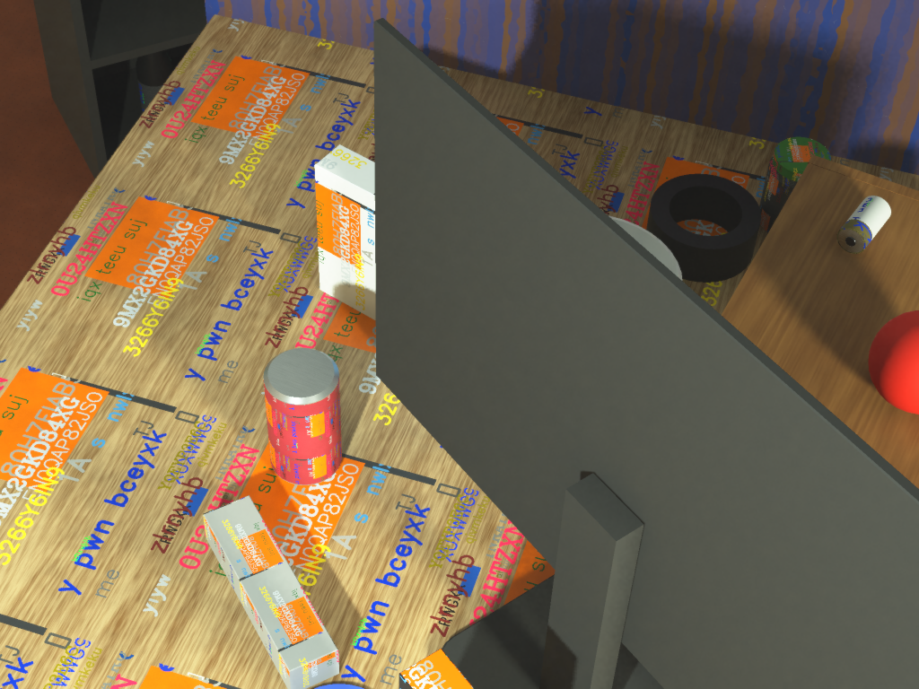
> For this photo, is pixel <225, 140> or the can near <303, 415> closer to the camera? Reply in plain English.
Pretty sure it's the can near <303, 415>.
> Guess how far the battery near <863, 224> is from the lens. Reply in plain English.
Its depth is about 1.35 m.
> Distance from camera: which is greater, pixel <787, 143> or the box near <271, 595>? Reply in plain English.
Farther: pixel <787, 143>
